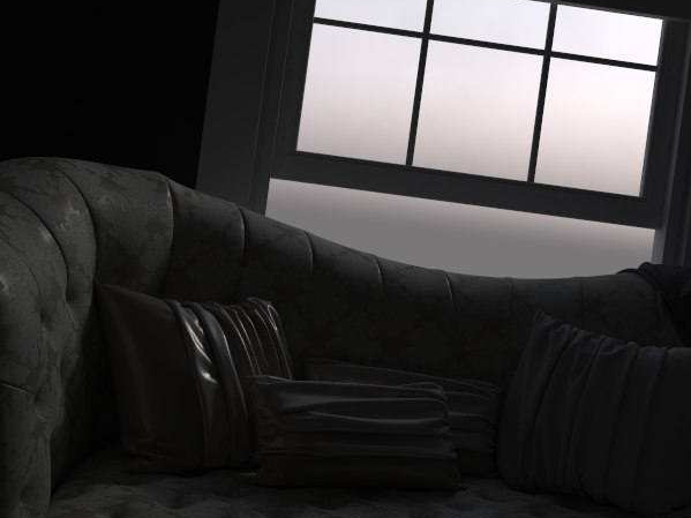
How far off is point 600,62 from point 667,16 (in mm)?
263

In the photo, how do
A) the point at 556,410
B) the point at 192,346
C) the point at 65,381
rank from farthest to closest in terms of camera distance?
1. the point at 556,410
2. the point at 192,346
3. the point at 65,381

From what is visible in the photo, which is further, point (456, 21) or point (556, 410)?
point (456, 21)

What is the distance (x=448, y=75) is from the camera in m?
3.51

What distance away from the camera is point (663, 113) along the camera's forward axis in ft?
11.7

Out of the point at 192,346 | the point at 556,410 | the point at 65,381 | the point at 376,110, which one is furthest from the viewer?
the point at 376,110

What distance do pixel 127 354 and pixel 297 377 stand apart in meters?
0.56

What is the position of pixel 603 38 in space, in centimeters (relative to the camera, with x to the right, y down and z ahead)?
(90, -76, 356)

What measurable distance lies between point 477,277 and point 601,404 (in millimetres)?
627

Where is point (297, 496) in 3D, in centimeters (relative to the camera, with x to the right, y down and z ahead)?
(-11, 52, 226)

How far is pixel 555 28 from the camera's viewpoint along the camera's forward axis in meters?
3.54

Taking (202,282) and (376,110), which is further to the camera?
(376,110)

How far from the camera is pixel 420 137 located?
3515 millimetres

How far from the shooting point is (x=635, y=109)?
358cm

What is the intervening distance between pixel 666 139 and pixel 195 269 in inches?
70.0

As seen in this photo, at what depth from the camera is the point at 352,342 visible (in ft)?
9.29

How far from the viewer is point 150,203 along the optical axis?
2.67m

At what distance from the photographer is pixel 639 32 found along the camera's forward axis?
3.57 metres

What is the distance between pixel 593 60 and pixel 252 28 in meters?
1.19

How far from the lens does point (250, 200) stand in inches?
134

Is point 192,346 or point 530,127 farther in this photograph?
point 530,127

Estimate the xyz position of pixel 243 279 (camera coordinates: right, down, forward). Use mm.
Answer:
(-279, 57, 2798)

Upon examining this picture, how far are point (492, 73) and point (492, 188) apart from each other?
0.40 metres
